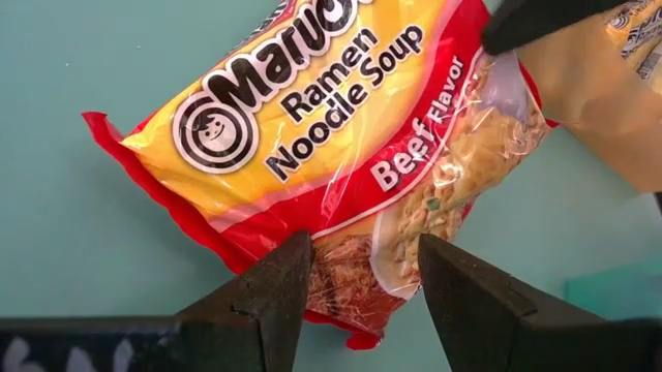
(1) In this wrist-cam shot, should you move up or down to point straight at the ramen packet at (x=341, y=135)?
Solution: up
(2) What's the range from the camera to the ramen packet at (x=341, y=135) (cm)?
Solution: 9.6 cm
